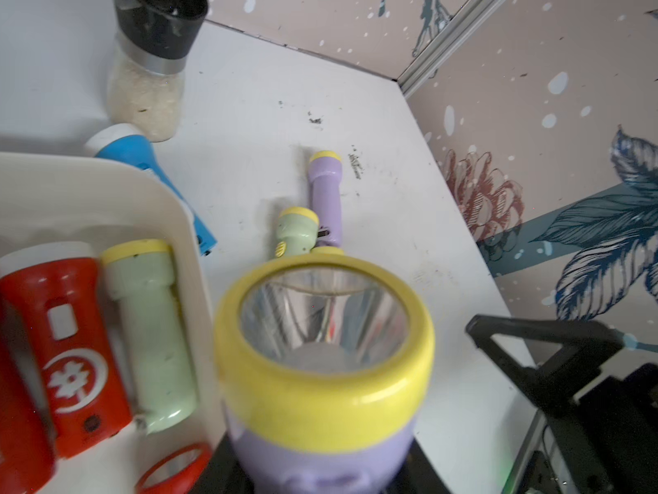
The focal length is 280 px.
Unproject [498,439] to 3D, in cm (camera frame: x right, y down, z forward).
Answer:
(25.0, 26.8, 43.0)

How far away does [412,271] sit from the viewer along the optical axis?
453 millimetres

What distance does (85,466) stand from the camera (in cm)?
16.8

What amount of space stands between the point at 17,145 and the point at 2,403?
0.182 meters

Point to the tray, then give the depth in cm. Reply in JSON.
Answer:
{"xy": [190, 222], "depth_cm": 18.4}

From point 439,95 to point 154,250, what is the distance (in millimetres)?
731

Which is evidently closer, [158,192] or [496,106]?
[158,192]

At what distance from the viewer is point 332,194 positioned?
0.350 metres

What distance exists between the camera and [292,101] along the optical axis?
424 millimetres

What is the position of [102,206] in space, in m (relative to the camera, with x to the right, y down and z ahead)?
(-0.168, -0.028, 0.196)

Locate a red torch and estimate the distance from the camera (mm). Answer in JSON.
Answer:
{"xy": [71, 355], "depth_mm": 156}

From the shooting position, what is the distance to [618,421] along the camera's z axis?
0.170 meters

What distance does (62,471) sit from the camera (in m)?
0.162

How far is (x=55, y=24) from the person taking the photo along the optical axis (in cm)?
25.1

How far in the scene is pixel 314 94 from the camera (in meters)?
0.464

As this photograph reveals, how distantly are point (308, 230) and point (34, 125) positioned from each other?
247 millimetres

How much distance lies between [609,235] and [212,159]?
2.216 ft

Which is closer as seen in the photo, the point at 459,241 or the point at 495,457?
the point at 495,457

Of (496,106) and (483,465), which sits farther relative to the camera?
(496,106)
